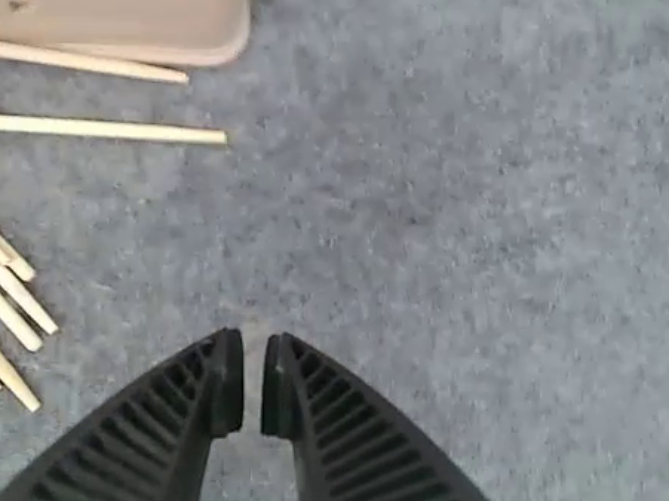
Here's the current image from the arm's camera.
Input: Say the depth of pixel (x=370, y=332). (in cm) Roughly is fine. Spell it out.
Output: Twenty-seven centimetres
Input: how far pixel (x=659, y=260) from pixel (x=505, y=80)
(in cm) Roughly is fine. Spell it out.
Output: Ten centimetres
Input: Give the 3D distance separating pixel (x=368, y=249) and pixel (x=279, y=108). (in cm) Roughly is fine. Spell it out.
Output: Seven centimetres
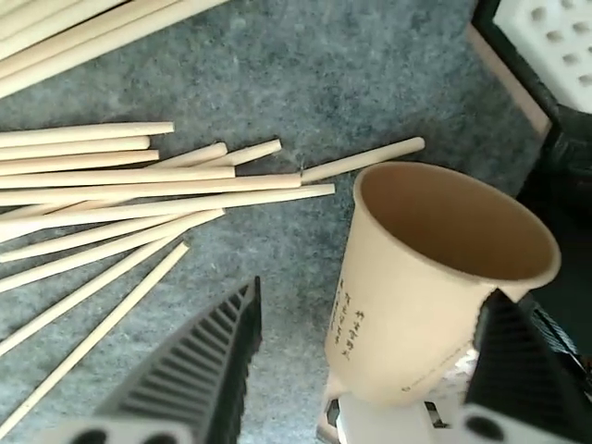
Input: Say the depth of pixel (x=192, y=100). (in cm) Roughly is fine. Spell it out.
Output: Sixteen centimetres
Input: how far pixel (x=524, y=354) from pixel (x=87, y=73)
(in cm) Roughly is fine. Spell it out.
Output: Seventeen centimetres
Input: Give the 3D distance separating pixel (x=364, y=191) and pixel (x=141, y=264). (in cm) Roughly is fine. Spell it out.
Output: Eleven centimetres
